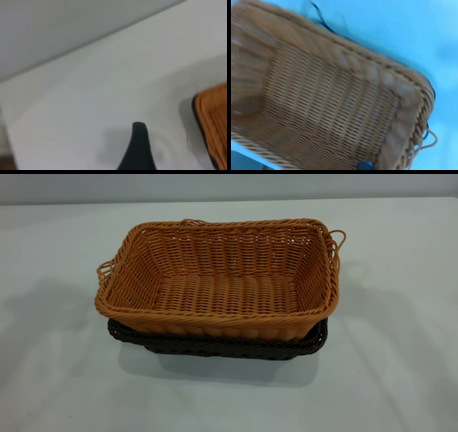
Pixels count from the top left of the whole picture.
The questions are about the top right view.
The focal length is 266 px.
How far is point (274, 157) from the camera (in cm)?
40.2
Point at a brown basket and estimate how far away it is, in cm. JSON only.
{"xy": [322, 105], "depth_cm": 45.5}
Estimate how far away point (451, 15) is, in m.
0.38
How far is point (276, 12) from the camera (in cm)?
37.0
